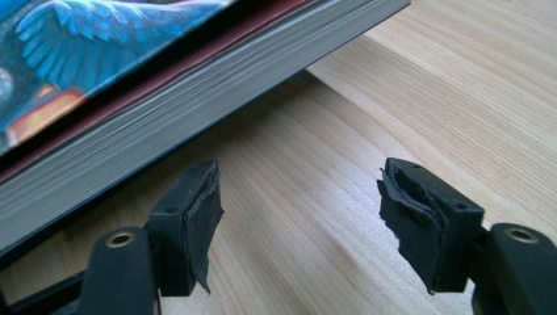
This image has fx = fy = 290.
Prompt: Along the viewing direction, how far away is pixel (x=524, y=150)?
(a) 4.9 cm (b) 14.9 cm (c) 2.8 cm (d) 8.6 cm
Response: (b)

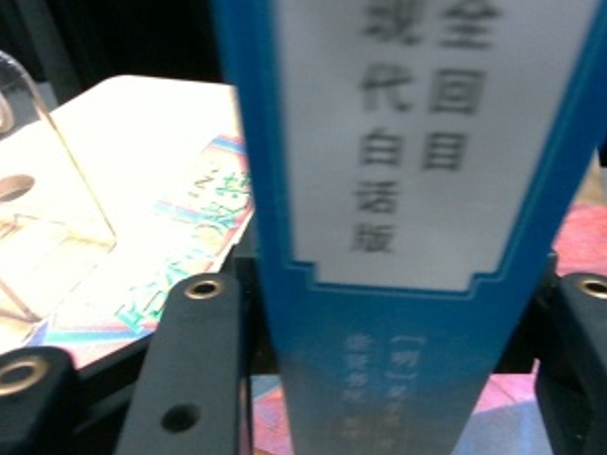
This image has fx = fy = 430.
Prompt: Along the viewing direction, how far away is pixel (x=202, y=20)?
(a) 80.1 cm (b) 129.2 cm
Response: (b)

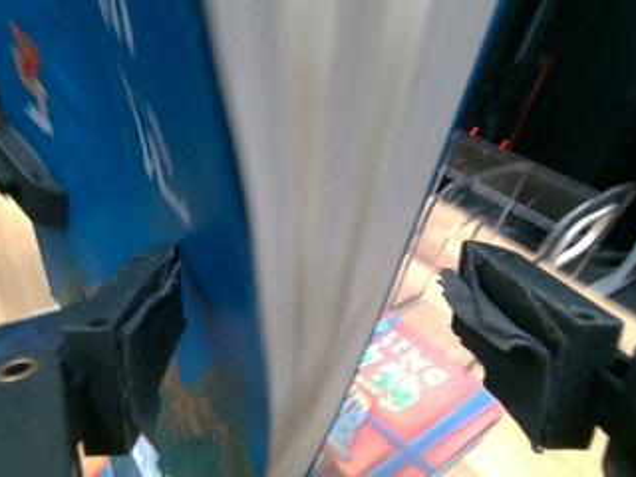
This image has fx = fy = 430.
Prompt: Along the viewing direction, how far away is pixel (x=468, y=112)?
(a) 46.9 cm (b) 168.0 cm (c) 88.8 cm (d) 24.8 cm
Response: (b)

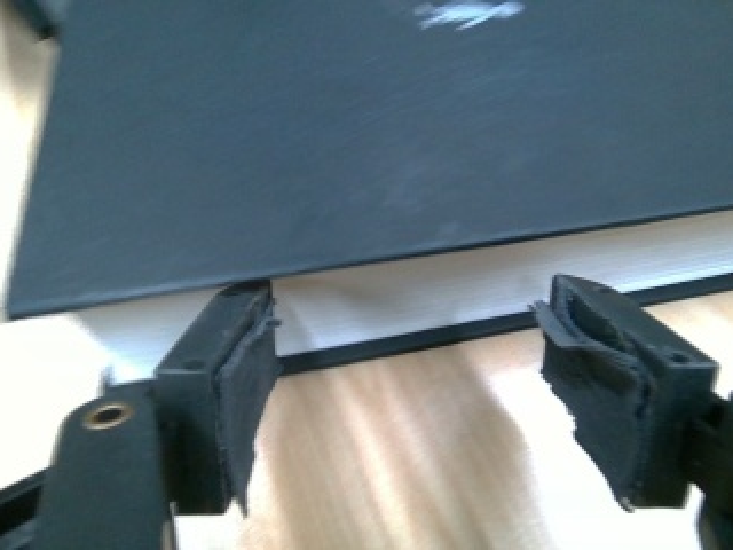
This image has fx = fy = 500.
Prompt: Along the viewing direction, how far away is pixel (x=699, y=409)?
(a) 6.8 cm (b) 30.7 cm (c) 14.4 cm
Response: (a)

